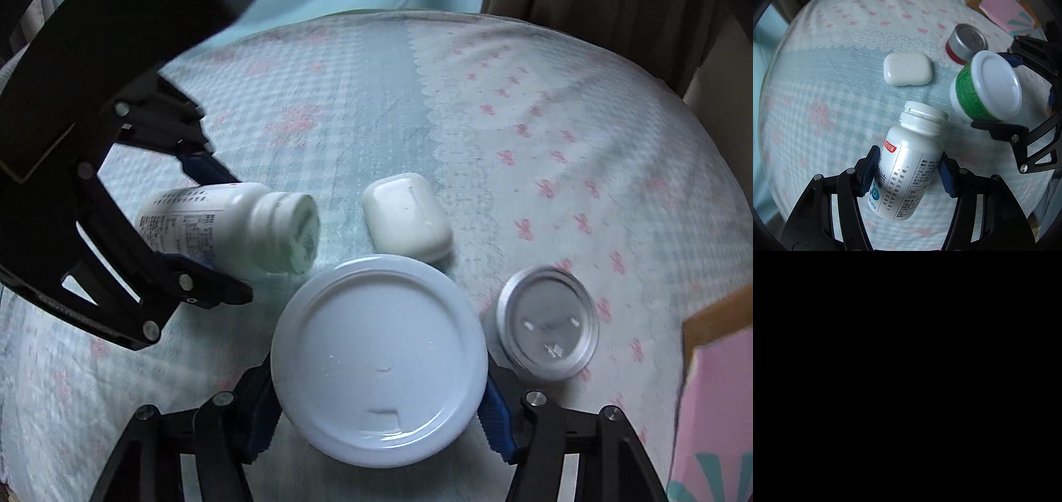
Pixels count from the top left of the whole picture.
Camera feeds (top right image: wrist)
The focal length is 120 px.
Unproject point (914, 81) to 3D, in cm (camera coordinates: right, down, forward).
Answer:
(0.8, -4.3, 13.2)

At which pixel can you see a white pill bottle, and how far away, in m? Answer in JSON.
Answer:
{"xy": [909, 165], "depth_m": 0.077}

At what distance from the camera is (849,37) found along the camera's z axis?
14.1 cm

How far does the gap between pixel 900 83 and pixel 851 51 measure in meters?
0.10

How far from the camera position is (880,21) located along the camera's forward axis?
14.2 cm

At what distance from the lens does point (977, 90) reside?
77 mm

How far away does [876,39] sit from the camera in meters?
0.14

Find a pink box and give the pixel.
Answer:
[1007,17]

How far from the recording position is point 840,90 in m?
0.14

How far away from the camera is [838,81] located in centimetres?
14.0

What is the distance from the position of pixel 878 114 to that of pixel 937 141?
0.274 ft

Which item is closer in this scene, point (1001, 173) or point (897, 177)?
point (897, 177)

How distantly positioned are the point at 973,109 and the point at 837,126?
0.16 m

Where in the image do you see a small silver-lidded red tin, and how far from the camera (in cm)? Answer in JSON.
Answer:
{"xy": [965, 43], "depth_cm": 11.0}

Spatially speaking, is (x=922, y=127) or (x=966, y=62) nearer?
(x=922, y=127)

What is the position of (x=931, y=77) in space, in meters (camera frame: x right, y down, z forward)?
(0.029, -0.050, 0.135)

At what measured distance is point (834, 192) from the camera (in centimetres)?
6.1

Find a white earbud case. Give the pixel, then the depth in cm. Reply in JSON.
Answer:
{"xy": [906, 69], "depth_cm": 12.8}

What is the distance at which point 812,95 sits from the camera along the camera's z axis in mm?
138

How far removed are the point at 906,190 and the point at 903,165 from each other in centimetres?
2.0
